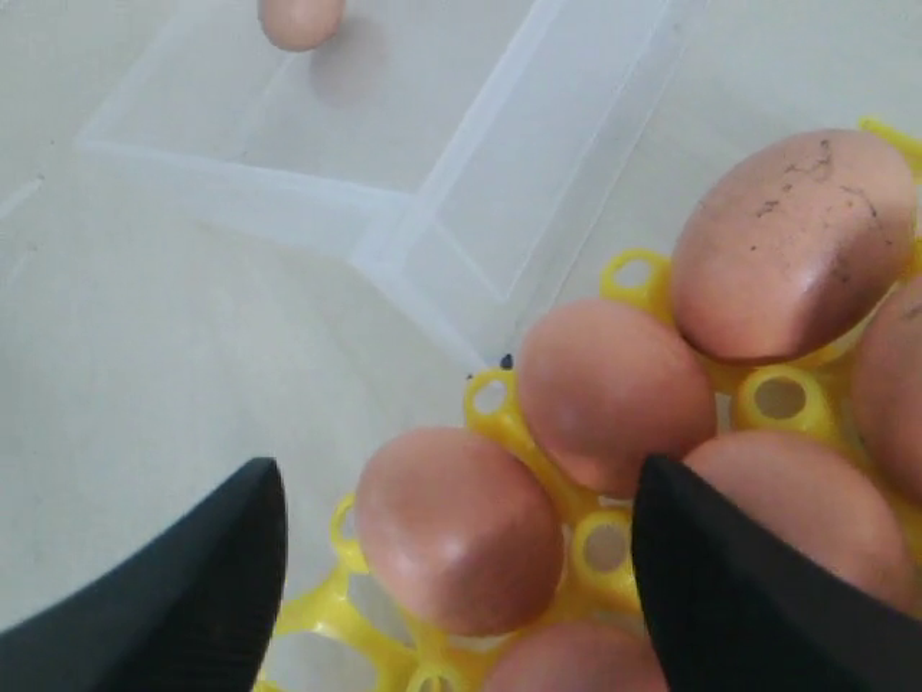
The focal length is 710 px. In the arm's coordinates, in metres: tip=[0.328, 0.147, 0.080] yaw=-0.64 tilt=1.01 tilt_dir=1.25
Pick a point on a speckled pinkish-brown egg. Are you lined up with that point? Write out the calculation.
Speckled pinkish-brown egg: pixel (458, 526)
Going straight down, the gripper lands at: (535, 562)
Error right in the image ~ -0.013 m
Error up in the image ~ 0.005 m
Image right, in the arm's axes = (cos(yaw), sin(yaw)) = (cos(-0.64), sin(-0.64)) = (0.802, -0.597)
Image up, in the arm's axes = (-sin(yaw), cos(yaw)) = (0.597, 0.802)
Move = error right * image right + error up * image up = -0.013 * (0.802, -0.597) + 0.005 * (0.597, 0.802) = (-0.007, 0.012) m
Target = tip + move = (0.328, 0.147) + (-0.007, 0.012) = (0.321, 0.159) m
Length of the move = sqrt((-0.007)**2 + 0.012**2) = 0.014 m
Lined up (within 0.02 m)? 0.014 < 0.02, so yes
